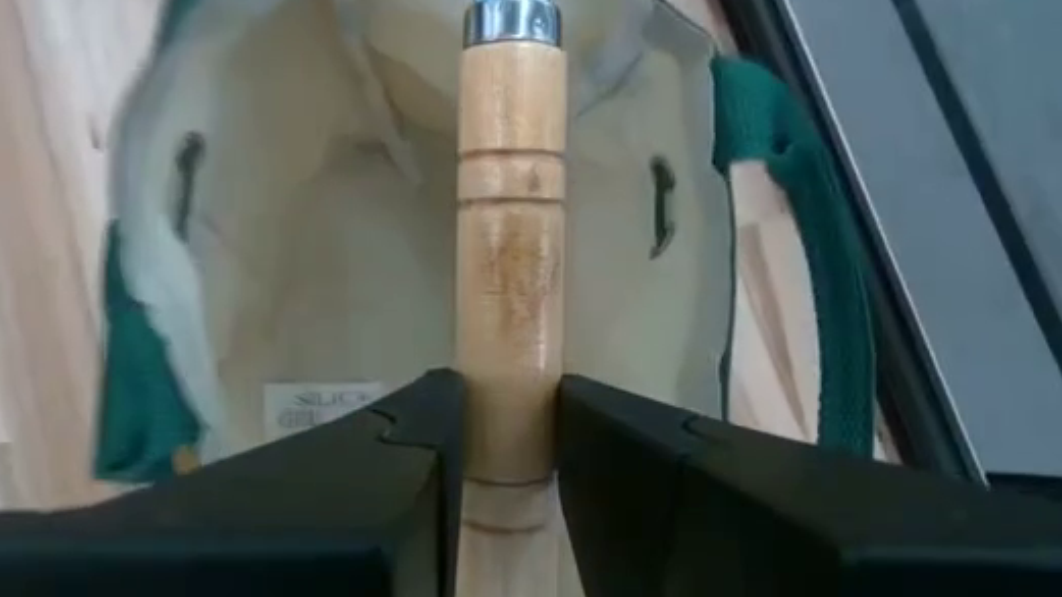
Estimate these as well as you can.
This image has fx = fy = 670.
**wondering how long the wooden handle located at x=512, y=72 is
In mm, please. Reply in plain English.**
Probably 65 millimeters.

**How wide is the wooden handle located at x=512, y=72 where the fingers would close on it? In mm, please. Reply in plain English.**
Somewhere near 16 millimeters.

